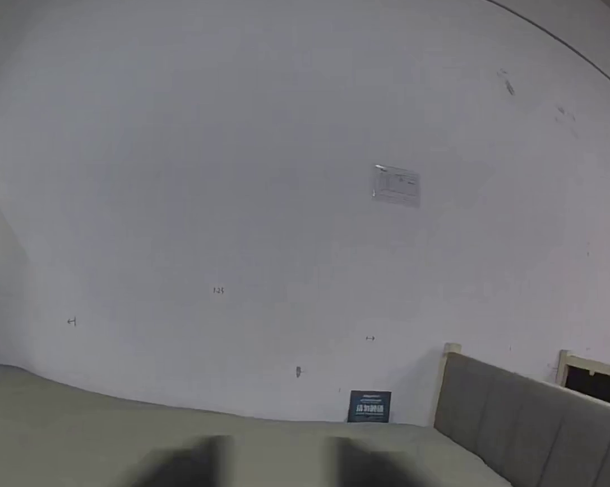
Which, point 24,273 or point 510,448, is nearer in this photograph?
point 510,448

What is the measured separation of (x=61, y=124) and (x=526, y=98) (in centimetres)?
247.1

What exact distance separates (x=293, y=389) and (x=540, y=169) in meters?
1.68

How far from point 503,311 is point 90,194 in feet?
6.25

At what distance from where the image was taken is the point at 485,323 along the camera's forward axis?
1.25 meters

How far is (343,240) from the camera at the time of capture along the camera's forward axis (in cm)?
124.9

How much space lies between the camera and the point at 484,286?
1281mm

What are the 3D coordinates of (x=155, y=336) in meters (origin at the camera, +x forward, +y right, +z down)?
(1.099, -0.576, 0.343)

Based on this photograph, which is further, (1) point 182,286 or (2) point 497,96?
(2) point 497,96

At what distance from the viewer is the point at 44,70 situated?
1.25 metres

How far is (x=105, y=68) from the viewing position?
4.168ft

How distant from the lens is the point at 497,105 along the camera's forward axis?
145.2 cm

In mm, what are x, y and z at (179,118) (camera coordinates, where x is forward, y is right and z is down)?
(1262, -523, -561)

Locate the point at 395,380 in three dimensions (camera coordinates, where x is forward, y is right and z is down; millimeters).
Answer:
(1175, 377, 542)

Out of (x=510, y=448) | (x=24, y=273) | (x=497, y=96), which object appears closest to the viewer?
(x=510, y=448)

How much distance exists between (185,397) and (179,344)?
21.1cm

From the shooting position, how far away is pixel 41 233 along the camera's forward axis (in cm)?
111.5

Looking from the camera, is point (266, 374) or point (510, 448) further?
point (266, 374)

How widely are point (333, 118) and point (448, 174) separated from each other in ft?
1.83

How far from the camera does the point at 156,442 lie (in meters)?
0.71

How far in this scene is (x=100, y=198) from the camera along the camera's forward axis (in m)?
1.17

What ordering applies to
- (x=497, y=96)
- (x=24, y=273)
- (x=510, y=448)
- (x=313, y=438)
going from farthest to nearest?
1. (x=497, y=96)
2. (x=24, y=273)
3. (x=313, y=438)
4. (x=510, y=448)

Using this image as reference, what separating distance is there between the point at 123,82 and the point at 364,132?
1.15m
